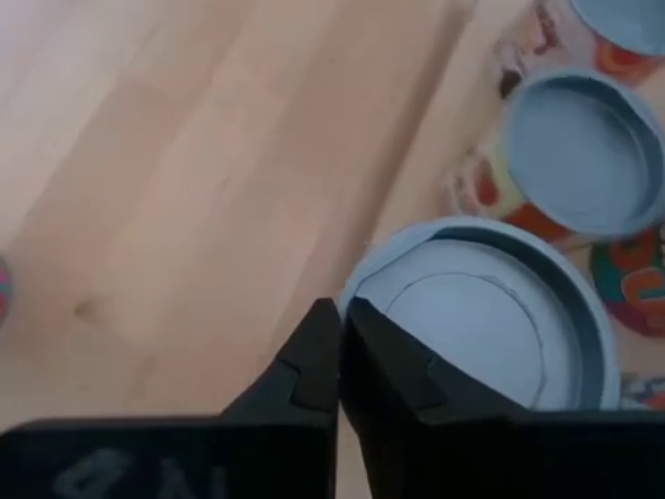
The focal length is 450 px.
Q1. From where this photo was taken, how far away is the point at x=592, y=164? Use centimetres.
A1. Looks like 16.8 centimetres.

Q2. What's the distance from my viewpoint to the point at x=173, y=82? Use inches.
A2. 9.5 inches or so.

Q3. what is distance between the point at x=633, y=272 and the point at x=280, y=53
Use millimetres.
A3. They're about 210 millimetres apart.

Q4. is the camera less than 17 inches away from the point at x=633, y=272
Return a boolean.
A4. true

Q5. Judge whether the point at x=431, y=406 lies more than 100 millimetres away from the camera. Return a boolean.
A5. false

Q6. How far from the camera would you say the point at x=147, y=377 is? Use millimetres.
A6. The camera is 193 millimetres from the point at x=147, y=377.

